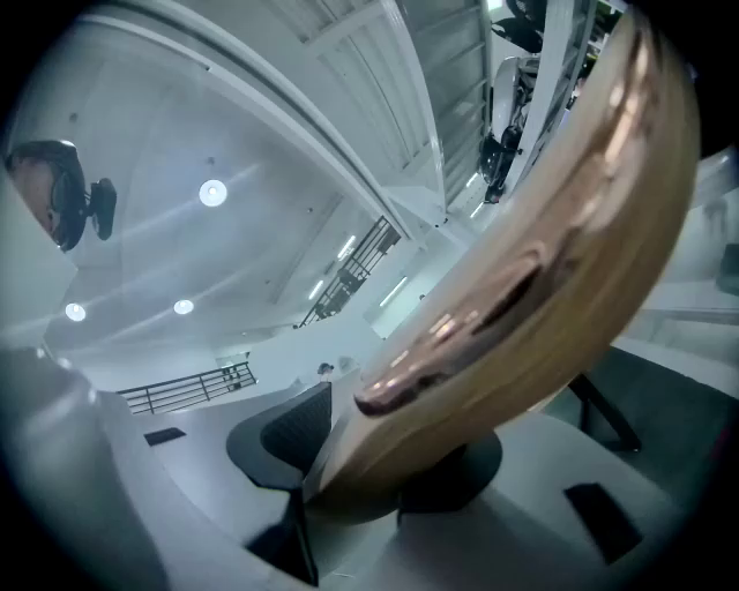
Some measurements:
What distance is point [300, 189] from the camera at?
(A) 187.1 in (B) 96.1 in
A
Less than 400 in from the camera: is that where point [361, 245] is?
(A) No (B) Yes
B
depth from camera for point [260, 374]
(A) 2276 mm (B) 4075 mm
B
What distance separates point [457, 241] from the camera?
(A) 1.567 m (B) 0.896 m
A
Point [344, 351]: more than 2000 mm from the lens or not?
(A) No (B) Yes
B
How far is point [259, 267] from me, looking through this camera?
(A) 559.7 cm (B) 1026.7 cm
A
